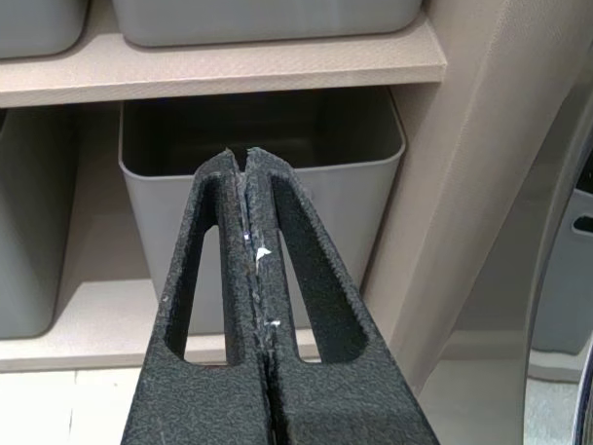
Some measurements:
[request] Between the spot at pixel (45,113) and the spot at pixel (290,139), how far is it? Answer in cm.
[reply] About 32.2 cm
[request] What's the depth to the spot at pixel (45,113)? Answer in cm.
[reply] About 71.6 cm
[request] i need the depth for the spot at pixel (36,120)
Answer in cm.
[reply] About 67.1 cm
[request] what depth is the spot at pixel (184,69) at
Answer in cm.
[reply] About 45.5 cm
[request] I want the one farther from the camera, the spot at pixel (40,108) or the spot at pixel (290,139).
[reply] The spot at pixel (290,139)
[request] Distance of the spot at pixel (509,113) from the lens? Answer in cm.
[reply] About 44.2 cm
